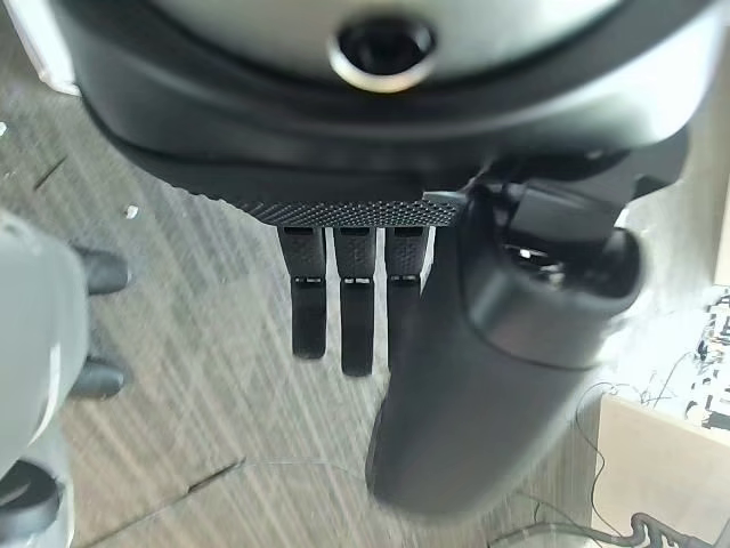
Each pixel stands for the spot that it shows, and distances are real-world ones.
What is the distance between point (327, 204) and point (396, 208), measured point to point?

18 mm

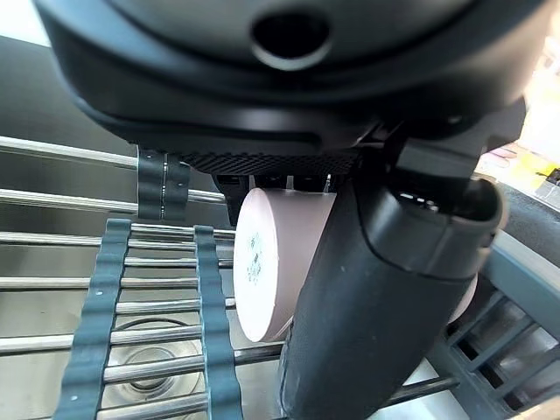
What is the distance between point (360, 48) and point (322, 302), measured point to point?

55 mm

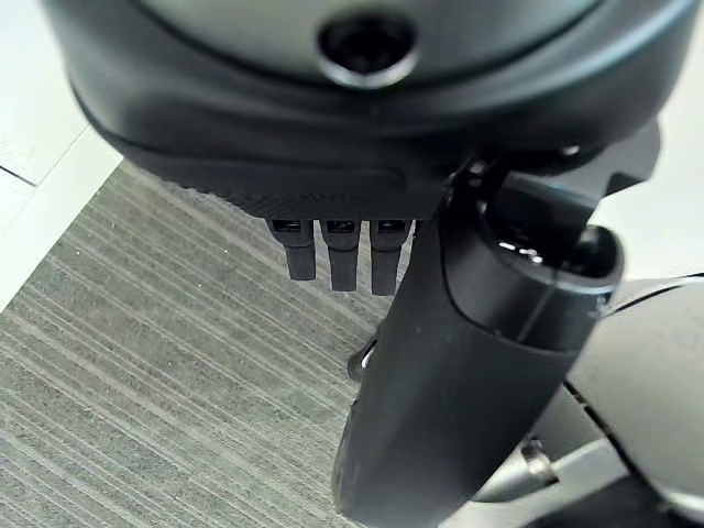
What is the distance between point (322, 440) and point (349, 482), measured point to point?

484 mm

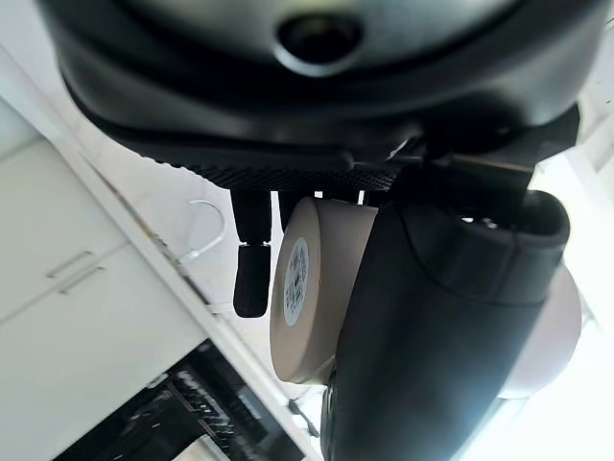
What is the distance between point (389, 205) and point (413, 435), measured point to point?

53 mm

